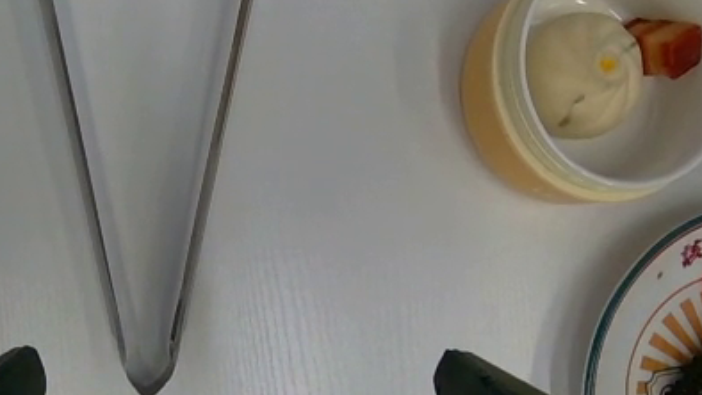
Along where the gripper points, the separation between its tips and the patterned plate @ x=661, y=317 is 14.1 cm.
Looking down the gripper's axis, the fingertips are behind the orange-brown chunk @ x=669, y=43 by 20.8 cm.
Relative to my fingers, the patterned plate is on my right.
